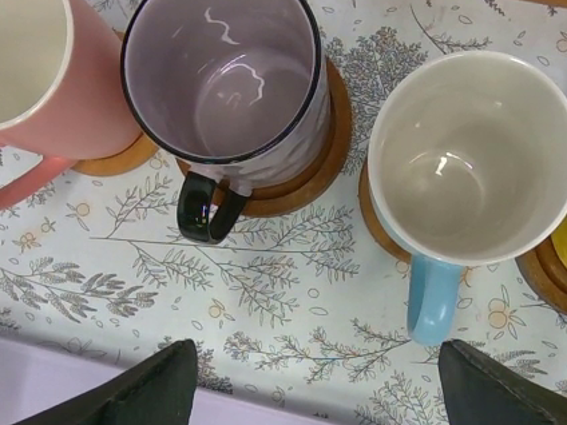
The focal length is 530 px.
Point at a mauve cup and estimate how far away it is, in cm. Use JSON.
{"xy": [225, 75], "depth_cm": 30.0}
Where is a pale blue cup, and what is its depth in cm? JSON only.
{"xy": [478, 145], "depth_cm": 27.2}
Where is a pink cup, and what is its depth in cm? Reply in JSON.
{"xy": [2, 51], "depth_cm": 25.5}
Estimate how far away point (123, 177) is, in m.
0.33
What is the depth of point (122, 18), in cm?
32.6
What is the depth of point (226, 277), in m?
0.32
